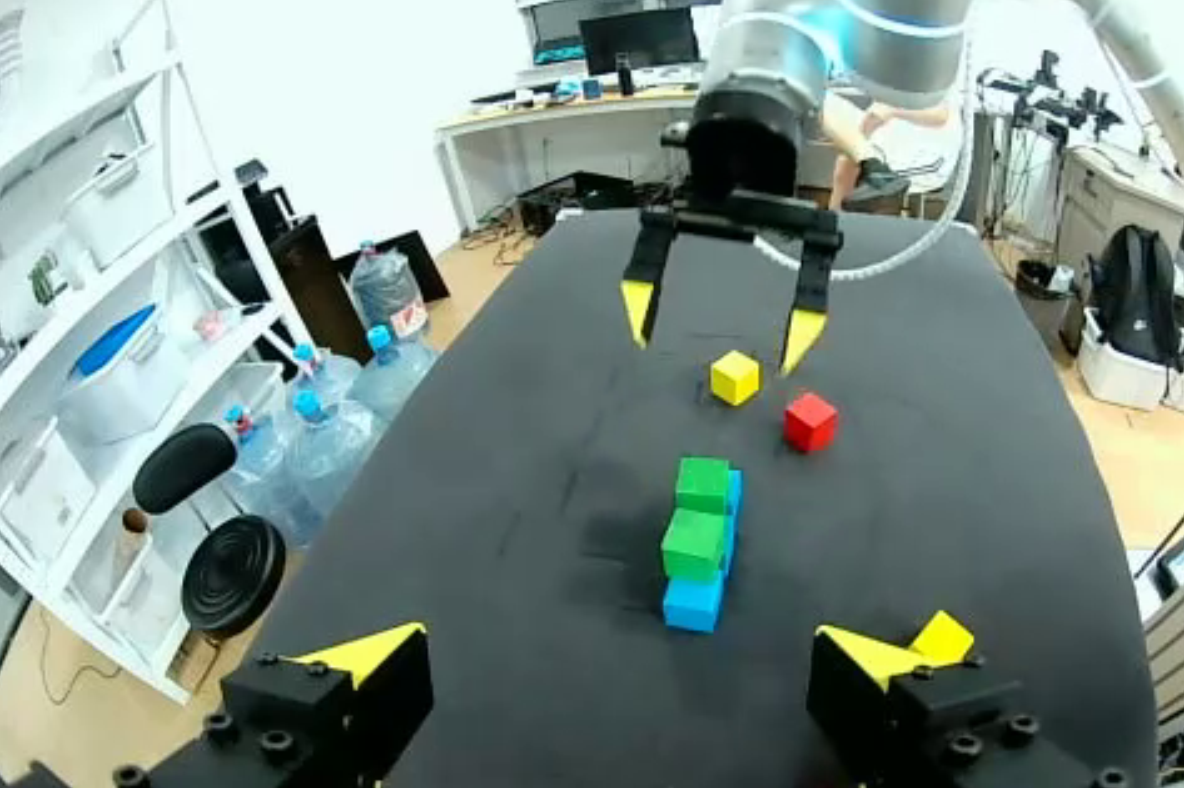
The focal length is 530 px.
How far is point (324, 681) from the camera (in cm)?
6.9
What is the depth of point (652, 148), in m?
2.935
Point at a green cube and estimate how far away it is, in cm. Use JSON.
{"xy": [697, 536], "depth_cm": 29.2}
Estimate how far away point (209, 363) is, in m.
1.161
